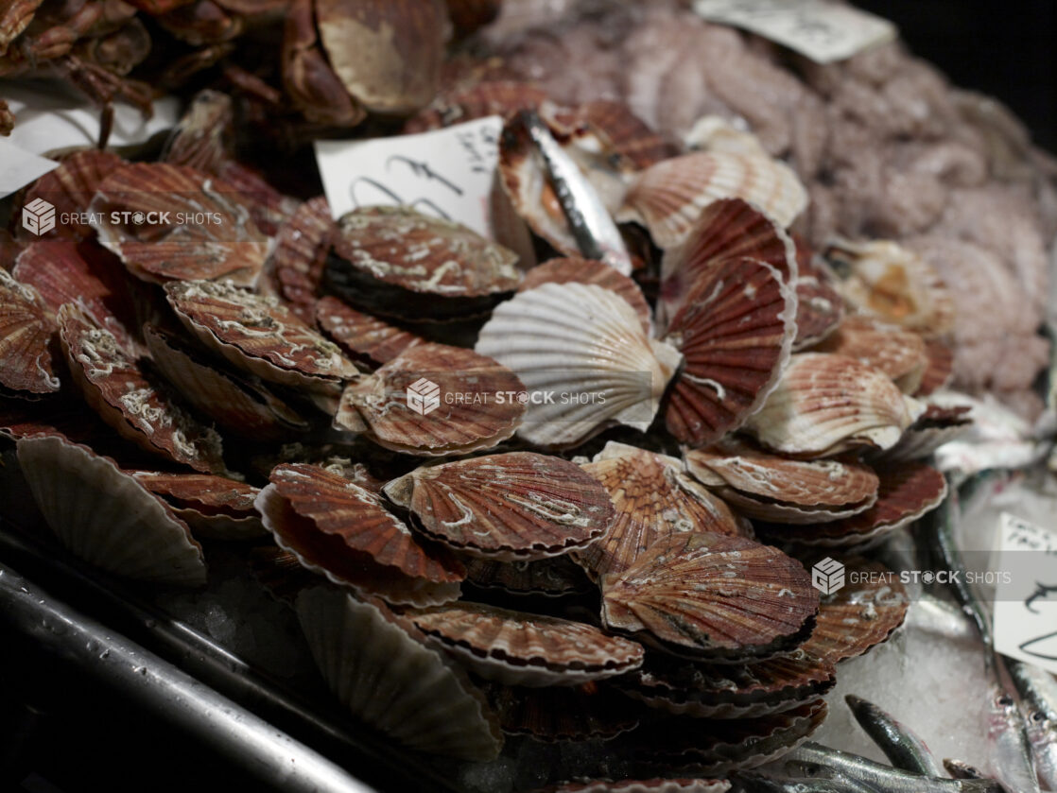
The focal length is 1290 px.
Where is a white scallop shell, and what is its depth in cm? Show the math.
Pixel: (579, 359)
Endpoints: (492, 315), (659, 402)
Apparent size = sqrt((659 - 492)^2 + (402 - 315)^2) = 188 px
Physical size: about 10.0 cm
Depth = focal length * physical size / apparent size = 1290 * 10.0 / 188 = 68.6 cm
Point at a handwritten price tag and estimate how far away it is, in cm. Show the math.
Pixel: (418, 171)
Endpoints: (320, 174), (493, 169)
Apparent size = sqrt((493 - 320)^2 + (174 - 169)^2) = 173 px
Physical size: about 11.0 cm
Depth = focal length * physical size / apparent size = 1290 * 11.0 / 173 = 82.0 cm
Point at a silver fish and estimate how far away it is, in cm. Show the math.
Pixel: (579, 198)
Endpoints: (526, 110), (623, 273)
Apparent size = sqrt((623 - 526)^2 + (273 - 110)^2) = 190 px
Physical size: about 11.6 cm
Depth = focal length * physical size / apparent size = 1290 * 11.6 / 190 = 78.8 cm
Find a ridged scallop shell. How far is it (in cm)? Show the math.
Pixel: (526, 645)
Endpoints: (407, 615), (642, 662)
Apparent size = sqrt((642 - 407)^2 + (662 - 615)^2) = 240 px
Physical size: about 10.4 cm
Depth = focal length * physical size / apparent size = 1290 * 10.4 / 240 = 55.9 cm
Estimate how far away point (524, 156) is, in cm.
80.6
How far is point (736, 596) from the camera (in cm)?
59.3
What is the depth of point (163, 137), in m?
0.791
